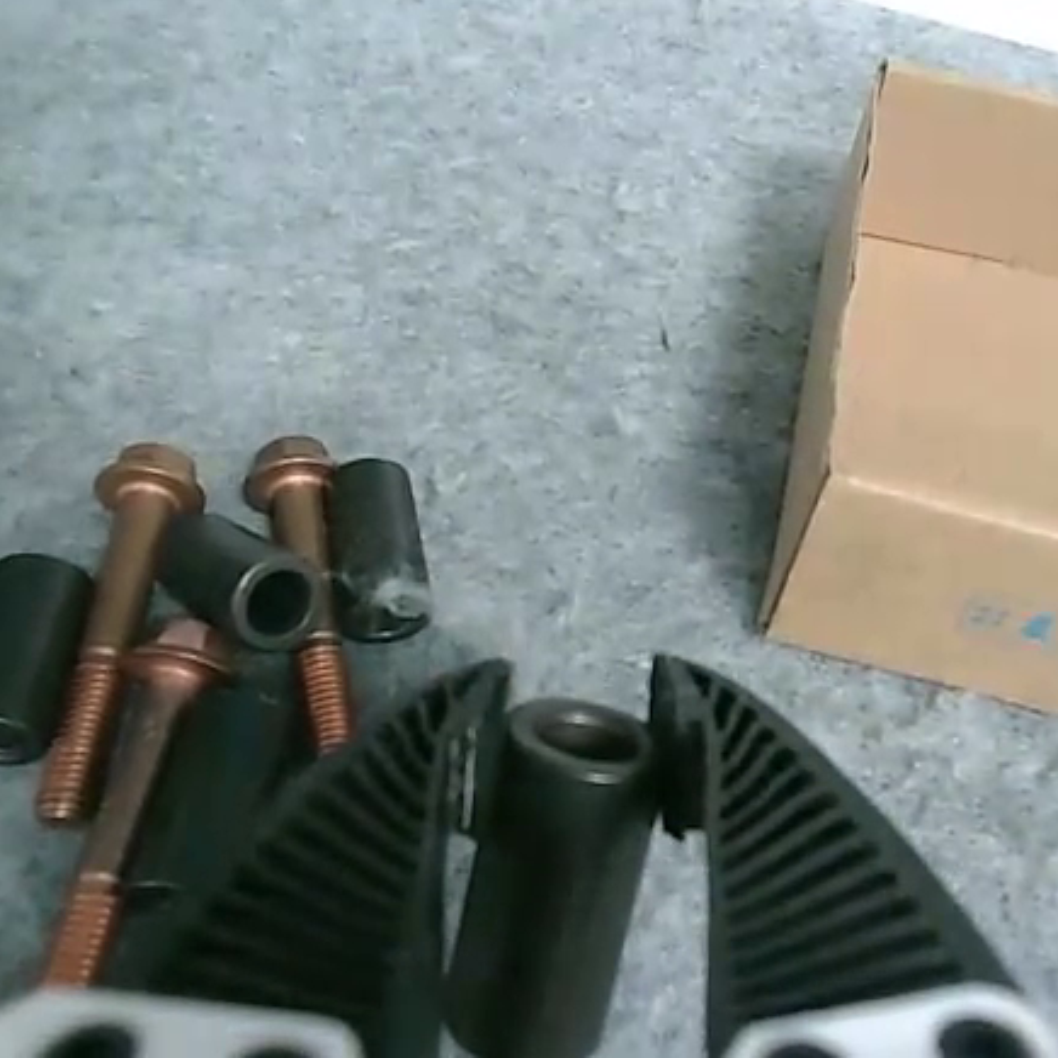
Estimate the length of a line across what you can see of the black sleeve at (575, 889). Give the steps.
Real span ≈ 1.8 cm
Opposite edges: (474, 864), (632, 904)
Span in the image = √((632 - 474)² + (904 - 864)²) = 163 px
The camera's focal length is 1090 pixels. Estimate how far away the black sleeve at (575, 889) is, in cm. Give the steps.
Depth = focal length × real span / span in the image = 1090 × 1.8 / 163 = 12.0 cm
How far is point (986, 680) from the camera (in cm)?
22.0
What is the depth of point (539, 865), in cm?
11.9
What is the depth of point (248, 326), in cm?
27.0
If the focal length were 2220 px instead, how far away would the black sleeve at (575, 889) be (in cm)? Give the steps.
Depth = focal length × real span / span in the image = 2220 × 1.8 / 163 = 24.5 cm
